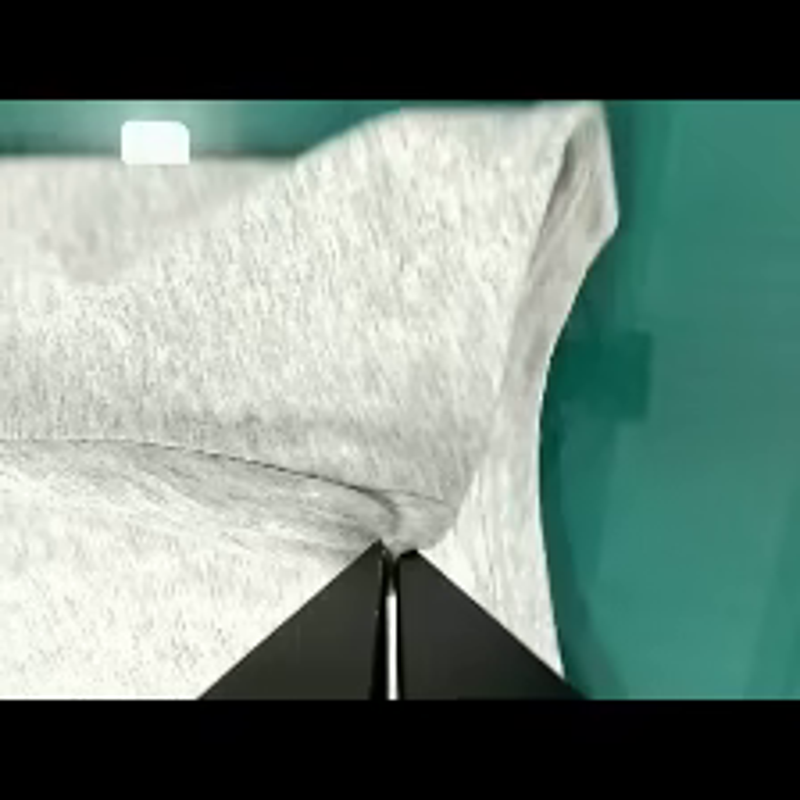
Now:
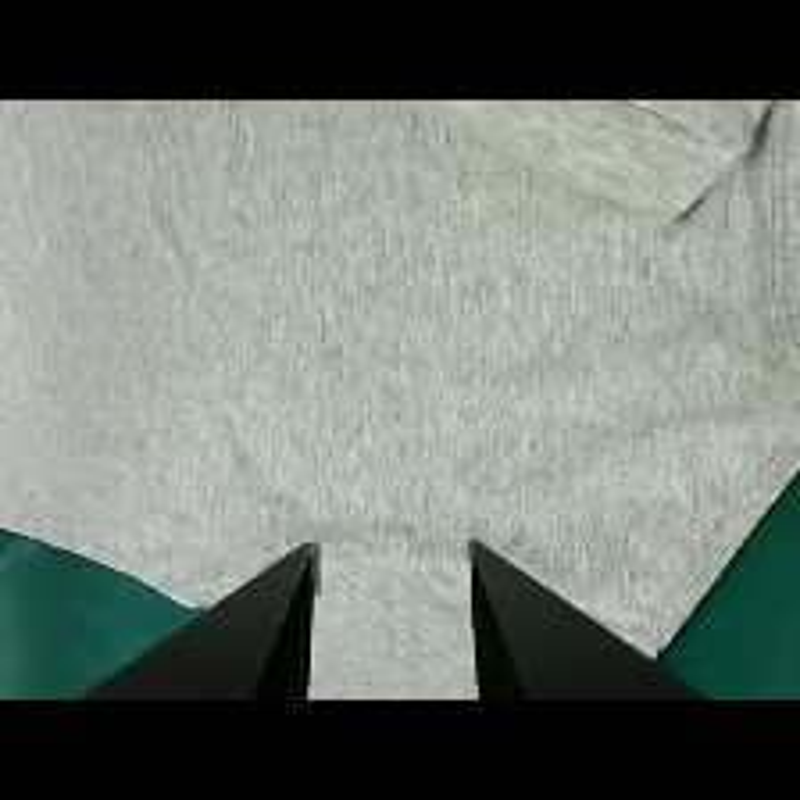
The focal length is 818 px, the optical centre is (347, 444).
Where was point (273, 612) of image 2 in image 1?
on the gripper
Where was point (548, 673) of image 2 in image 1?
on the gripper
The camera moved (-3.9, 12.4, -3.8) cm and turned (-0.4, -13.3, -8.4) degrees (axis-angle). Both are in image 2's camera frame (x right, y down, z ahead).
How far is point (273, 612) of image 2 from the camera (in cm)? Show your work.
Match in image 1: it moves with the camera, so can't triangulate
Depth ≈ 13.0 cm
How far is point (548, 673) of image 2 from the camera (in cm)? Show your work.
Match in image 1: it moves with the camera, so can't triangulate
Depth ≈ 12.5 cm
